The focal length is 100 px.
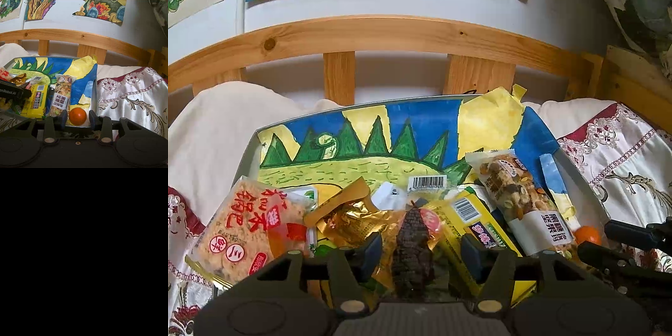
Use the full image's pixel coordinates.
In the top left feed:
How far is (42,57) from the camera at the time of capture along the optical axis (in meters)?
0.34

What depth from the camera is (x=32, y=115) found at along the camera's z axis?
15.8 centimetres

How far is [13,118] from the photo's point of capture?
0.17 m

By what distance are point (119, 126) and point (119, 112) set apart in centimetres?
10.5

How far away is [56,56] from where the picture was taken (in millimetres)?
336

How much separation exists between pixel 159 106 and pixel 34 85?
300mm

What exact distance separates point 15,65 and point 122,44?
0.46m

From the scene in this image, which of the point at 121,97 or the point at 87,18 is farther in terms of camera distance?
the point at 87,18

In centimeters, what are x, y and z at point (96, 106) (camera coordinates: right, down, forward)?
(2.4, 4.2, 17.8)

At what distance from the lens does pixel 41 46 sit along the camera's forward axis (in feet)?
1.28

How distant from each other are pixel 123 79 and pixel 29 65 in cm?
33.7

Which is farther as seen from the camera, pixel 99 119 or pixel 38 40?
pixel 38 40

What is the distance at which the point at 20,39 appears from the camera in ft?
1.24

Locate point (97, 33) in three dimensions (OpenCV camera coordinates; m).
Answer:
(0.065, -0.237, 0.403)

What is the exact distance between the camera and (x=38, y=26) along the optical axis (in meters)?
0.41

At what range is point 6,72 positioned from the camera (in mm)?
249

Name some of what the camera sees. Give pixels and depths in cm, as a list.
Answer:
- nut bar (62, 95): 19.0 cm
- embroidered satin cloth (135, 98): 20.0 cm
- orange ball (78, 116): 12.9 cm

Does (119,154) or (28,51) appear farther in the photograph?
(28,51)
